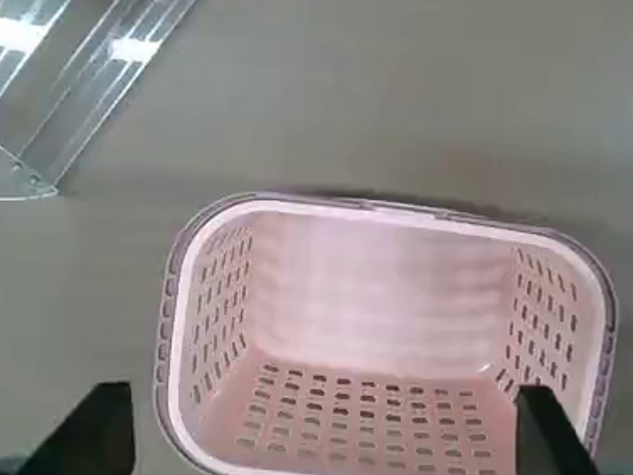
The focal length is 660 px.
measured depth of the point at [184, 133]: 59.5 centimetres
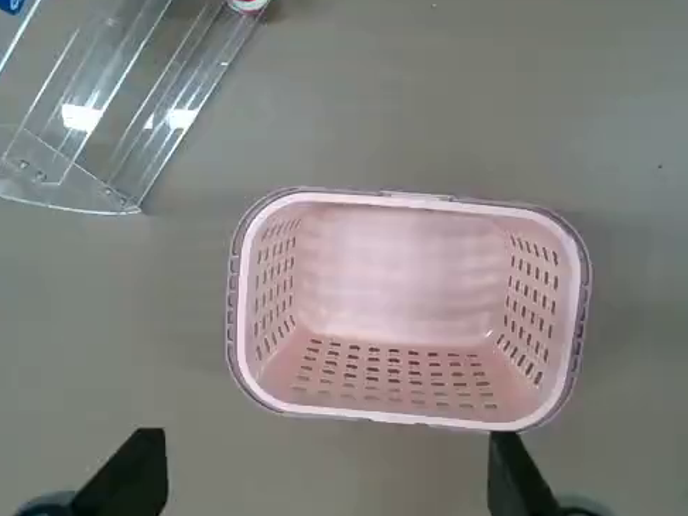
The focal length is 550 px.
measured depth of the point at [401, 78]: 59.7 centimetres
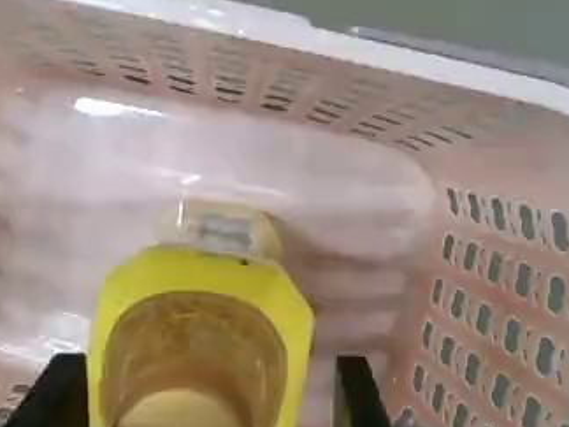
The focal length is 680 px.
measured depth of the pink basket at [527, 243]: 26.5 centimetres
